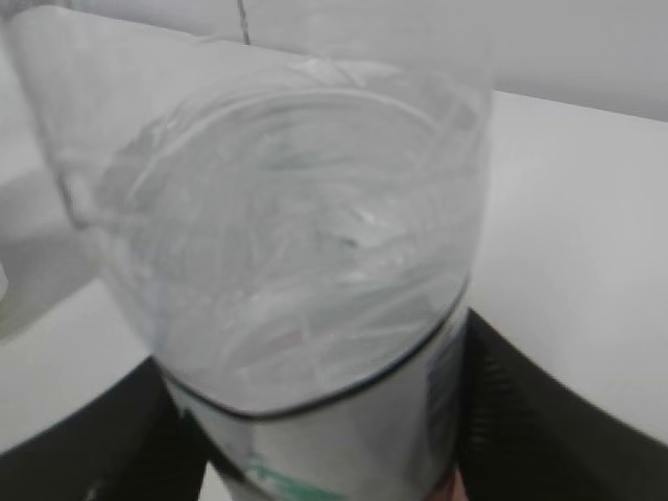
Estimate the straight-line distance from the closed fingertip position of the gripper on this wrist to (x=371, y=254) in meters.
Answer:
0.143

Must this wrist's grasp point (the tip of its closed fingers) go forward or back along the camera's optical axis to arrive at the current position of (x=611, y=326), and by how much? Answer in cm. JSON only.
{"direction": "forward", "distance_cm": 9.0}

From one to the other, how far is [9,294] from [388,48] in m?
0.315

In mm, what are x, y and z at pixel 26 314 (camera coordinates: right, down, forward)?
(-152, 41, 253)

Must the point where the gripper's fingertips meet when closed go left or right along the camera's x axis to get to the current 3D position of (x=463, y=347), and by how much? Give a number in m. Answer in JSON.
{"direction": "right", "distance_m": 0.026}

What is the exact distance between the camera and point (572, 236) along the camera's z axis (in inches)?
10.00

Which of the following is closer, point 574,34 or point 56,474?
point 56,474

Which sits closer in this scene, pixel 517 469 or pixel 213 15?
pixel 517 469

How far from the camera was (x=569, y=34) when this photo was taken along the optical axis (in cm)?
34.1

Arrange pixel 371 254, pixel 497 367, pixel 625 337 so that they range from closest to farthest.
pixel 497 367 < pixel 625 337 < pixel 371 254

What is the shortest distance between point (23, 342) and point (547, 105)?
341mm

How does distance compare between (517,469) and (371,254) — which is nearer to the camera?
(517,469)

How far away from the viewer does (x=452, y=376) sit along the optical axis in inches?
4.28

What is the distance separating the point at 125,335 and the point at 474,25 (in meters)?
0.307

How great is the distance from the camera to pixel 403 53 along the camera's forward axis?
0.411m

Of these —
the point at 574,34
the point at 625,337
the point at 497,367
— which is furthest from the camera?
the point at 574,34

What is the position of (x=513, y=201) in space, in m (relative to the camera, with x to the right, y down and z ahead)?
(0.096, -0.016, 0.280)

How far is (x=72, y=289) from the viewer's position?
26.3 centimetres

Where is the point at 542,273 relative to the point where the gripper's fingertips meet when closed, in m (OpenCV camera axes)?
(0.096, -0.006, 0.116)

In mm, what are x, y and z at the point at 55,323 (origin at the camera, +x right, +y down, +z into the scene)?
(-134, 44, 246)

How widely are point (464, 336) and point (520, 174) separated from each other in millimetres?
220

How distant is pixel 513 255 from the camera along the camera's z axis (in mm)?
249

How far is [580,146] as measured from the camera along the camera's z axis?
31.3 centimetres

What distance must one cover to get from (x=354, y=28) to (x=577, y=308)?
29.9 centimetres

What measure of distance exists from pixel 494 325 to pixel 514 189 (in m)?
0.100

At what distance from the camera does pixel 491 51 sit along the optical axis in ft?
1.230

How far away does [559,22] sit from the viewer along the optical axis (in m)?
0.339
